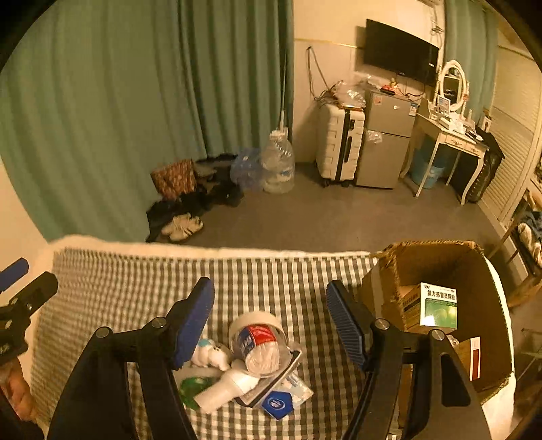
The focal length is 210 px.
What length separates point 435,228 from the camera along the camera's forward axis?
4.157 feet

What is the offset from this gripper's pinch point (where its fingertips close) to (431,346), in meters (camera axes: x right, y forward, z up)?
(0.065, -0.073, -0.013)

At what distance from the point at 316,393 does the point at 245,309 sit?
0.193 metres

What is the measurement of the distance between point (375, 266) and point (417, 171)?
1845 mm

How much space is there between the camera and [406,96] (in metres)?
1.232

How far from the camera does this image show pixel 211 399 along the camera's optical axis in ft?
0.645

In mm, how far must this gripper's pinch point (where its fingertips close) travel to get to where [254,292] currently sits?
255

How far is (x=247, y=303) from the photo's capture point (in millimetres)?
356

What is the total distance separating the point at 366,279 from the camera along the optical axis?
0.300m

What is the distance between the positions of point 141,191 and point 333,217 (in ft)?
4.222

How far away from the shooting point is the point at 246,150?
5.385 feet

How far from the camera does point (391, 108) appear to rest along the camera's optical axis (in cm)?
109.7

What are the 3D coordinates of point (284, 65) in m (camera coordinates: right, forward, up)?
(0.109, 1.314, 1.301)

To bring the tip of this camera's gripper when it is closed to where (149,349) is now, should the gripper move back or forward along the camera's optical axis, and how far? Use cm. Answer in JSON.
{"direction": "back", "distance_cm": 7.0}

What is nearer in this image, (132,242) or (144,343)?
(144,343)

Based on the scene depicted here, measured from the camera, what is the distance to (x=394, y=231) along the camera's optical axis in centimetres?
127.5

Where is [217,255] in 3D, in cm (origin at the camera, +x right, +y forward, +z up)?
(-11.0, 42.0, -5.8)

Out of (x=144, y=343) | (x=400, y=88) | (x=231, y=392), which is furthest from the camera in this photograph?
(x=400, y=88)

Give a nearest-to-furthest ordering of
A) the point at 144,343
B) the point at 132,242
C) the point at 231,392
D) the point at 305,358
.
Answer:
the point at 144,343, the point at 231,392, the point at 305,358, the point at 132,242

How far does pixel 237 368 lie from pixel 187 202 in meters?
1.265

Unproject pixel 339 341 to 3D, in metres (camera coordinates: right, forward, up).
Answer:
(0.116, 0.301, -0.192)

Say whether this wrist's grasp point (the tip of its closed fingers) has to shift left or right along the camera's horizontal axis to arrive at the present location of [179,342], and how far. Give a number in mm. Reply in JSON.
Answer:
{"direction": "left", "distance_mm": 38}

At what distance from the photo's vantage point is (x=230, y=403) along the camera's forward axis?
234 mm

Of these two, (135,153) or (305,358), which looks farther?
(135,153)

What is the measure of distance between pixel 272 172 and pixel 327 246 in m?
0.623

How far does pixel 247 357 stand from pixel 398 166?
1716 mm

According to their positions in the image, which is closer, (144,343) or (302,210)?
(144,343)
